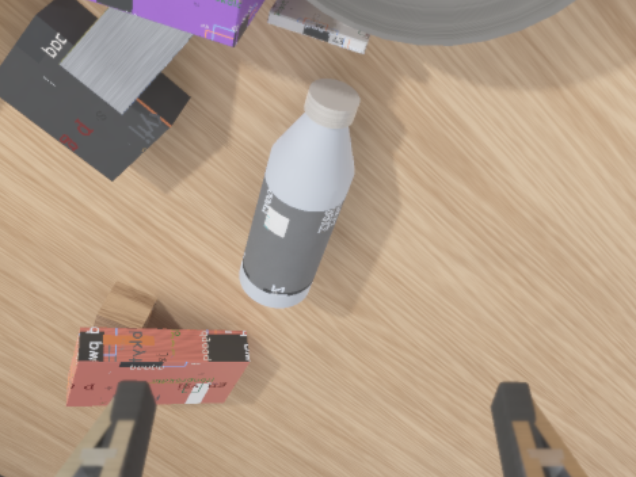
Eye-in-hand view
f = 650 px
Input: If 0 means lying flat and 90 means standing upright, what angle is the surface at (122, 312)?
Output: 90 degrees
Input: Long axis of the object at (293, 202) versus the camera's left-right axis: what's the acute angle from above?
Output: 76 degrees
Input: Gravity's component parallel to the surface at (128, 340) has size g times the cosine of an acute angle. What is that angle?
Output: 0 degrees
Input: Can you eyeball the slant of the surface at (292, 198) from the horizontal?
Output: 10 degrees
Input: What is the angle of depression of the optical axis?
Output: 43 degrees
